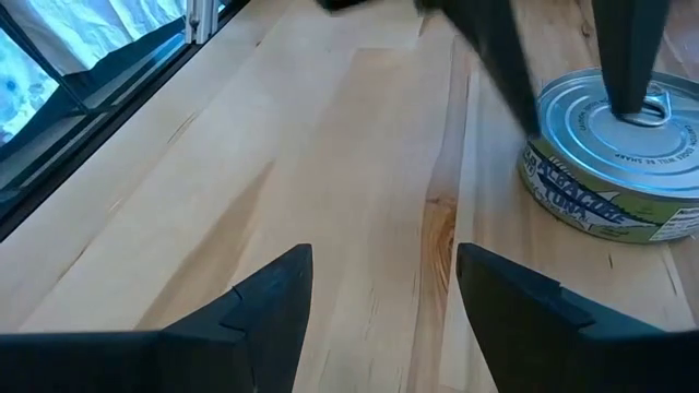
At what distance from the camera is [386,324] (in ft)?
0.459

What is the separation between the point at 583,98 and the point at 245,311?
6.73 inches

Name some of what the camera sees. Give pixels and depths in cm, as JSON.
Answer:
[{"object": "green-labelled silver-topped tuna tin", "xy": [617, 147], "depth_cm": 14.1}]

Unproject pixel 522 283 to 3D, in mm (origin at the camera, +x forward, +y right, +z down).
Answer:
(77, 36, 19)

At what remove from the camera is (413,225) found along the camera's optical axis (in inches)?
6.68

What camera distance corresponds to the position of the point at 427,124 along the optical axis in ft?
0.710

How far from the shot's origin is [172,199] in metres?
0.197

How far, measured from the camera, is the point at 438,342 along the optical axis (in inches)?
5.26

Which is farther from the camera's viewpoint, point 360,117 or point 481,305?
point 360,117

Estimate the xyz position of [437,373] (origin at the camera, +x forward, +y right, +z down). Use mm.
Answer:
(126, 29, 64)

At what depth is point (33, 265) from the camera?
0.176m

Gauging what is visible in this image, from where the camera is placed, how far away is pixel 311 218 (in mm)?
178

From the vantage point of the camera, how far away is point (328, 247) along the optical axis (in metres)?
0.166

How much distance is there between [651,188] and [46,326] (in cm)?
25.2

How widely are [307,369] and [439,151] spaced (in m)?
0.131

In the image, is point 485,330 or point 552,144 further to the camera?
point 552,144

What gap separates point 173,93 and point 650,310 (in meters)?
0.315

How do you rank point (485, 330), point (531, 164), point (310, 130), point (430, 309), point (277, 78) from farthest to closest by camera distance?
1. point (277, 78)
2. point (310, 130)
3. point (531, 164)
4. point (430, 309)
5. point (485, 330)
